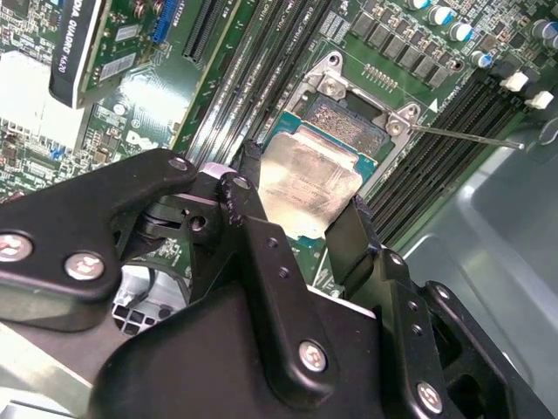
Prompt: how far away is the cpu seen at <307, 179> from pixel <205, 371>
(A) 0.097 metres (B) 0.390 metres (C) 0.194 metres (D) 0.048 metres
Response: (A)

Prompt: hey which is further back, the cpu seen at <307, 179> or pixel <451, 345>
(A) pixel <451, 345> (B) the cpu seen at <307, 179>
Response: (B)

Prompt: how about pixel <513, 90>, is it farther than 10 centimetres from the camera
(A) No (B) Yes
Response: (B)

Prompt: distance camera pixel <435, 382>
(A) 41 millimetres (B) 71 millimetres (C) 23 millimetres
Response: (B)

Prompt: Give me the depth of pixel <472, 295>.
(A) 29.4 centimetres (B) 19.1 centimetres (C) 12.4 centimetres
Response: (B)

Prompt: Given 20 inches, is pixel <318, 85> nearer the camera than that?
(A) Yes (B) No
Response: (A)

